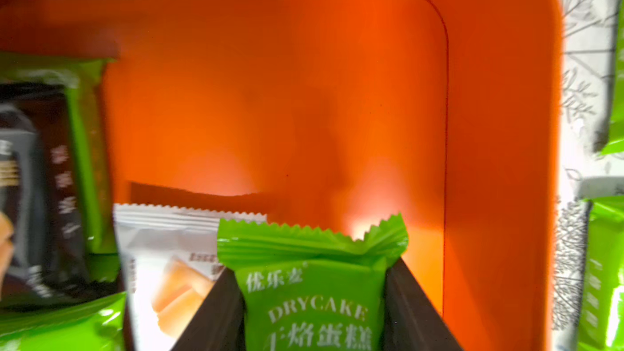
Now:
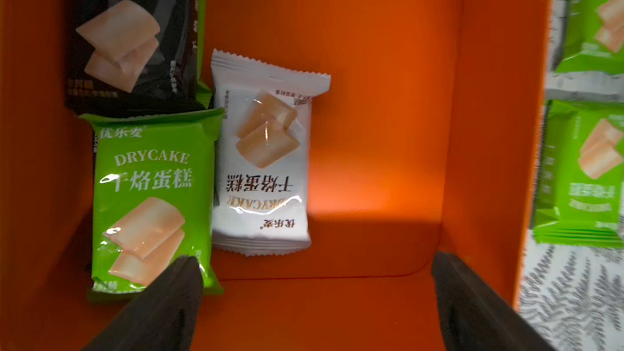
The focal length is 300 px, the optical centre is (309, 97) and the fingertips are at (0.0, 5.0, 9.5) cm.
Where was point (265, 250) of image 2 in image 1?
out of view
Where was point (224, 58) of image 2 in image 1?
[130, 211]
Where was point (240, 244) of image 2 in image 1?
out of view
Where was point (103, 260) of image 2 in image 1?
out of view
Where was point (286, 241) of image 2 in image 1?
out of view
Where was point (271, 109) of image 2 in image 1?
[187, 279]
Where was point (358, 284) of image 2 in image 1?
out of view
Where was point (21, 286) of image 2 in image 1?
out of view
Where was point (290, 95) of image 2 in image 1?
[208, 260]
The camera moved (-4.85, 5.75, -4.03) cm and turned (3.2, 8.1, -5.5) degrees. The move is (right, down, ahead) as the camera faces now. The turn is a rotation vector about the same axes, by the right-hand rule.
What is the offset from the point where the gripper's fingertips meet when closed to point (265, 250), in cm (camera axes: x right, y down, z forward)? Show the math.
In image 1: out of view, so can't triangulate
Depth by eye: about 15.3 cm
Right of the camera: about -2.3 cm
Down from the camera: about 7.3 cm
Offset = (right, down, depth) - fingertips = (-2.3, 7.3, 15.3) - (0.0, 5.0, 9.5) = (-2.3, 2.3, 5.8) cm
If I closed now, would that point be between the fingertips? no
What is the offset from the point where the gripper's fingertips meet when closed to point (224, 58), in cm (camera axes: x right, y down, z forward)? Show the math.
In image 1: (130, 211)
Lens distortion: small
Without the rotation = (130, 211) rotated by (-3.2, -8.1, 5.5) degrees = (49, 222)
Parallax in x = 49 - 224 = -175 px
Pixels from centre = 49 - 309 = -260 px
Depth = (focal length * move right - pixels from centre * move ahead) / parallax = (300 * (-4.85) - (-260) * (-4.03)) / (-175) = (-1455 - 1047.8) / (-175) = -2502.8 / (-175) = 14.3 cm
Right of the camera: about -4.1 cm
Down from the camera: about -1.7 cm
Offset = (right, down, depth) - fingertips = (-4.1, -1.7, 14.3) - (0.0, 5.0, 9.5) = (-4.1, -6.7, 4.8) cm
If I closed now, would that point be between the fingertips? no
